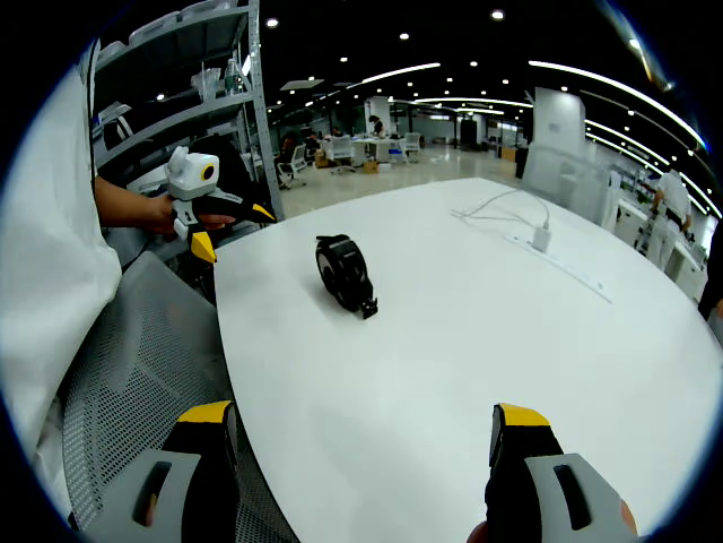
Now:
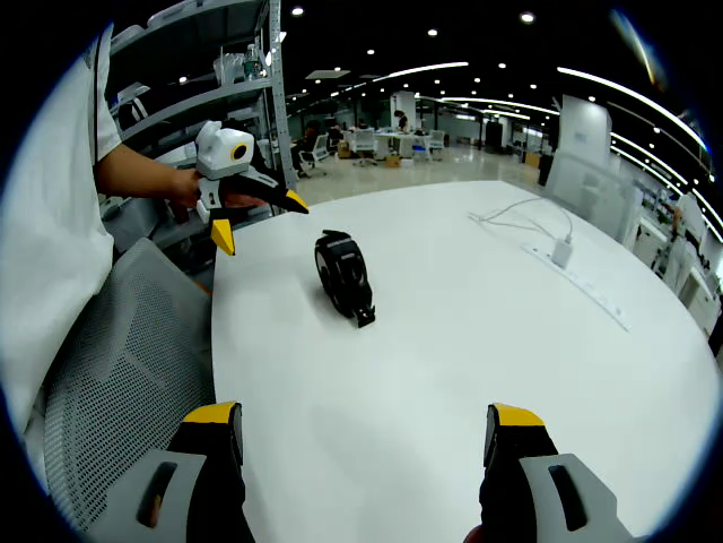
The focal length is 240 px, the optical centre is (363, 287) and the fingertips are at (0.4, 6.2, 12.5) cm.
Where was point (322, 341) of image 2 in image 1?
[326, 337]
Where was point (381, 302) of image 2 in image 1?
[380, 296]
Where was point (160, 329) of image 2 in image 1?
[170, 339]
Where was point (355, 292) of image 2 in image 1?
[357, 287]
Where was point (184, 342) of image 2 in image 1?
[194, 351]
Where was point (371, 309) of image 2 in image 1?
[374, 302]
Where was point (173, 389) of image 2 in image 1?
[188, 397]
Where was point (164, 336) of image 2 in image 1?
[174, 346]
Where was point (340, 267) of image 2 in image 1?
[343, 265]
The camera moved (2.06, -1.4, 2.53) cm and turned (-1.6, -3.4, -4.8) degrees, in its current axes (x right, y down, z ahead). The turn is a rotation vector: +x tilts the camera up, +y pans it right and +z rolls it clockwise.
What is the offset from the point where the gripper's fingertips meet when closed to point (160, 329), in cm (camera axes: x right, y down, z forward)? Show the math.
Match in image 1: (170, 339)
Lens distortion: too large to triangulate
Estimated depth ≈ 21.2 cm
Right of the camera ≈ -24.8 cm
Down from the camera ≈ 5.1 cm
Offset = (right, down, depth) - fingertips = (-24.8, 5.1, 21.2) - (0.4, 6.2, 12.5) = (-25.2, -1.1, 8.7) cm
Between the fingers? no
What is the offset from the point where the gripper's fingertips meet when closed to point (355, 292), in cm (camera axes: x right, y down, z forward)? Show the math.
Match in image 1: (357, 287)
Lens distortion: small
With the camera's turn undone = (357, 287) rotated by (1.6, 3.4, 4.8) degrees = (372, 280)
Parallax in x = 372 - 355 = 17 px
Pixels from centre = 372 - 363 = 9 px
Depth = (focal length × move right - pixels from centre × move ahead) / parallax = (240 × 2.06 - 9 × 2.53) / 17 = (494.4 - 22.77) / 17 = 471.63 / 17 = 27.7 cm
Right of the camera = (x - centre x) × depth / focal length = (355 - 363) × 27.7 / 240 = -0.9 cm
Down from the camera = (y - centre y) × depth / focal length = (292 - 287) × 27.7 / 240 = 0.6 cm
Offset = (right, down, depth) - fingertips = (-0.9, 0.6, 27.7) - (0.4, 6.2, 12.5) = (-1.3, -5.6, 15.2) cm
Between the fingers? no
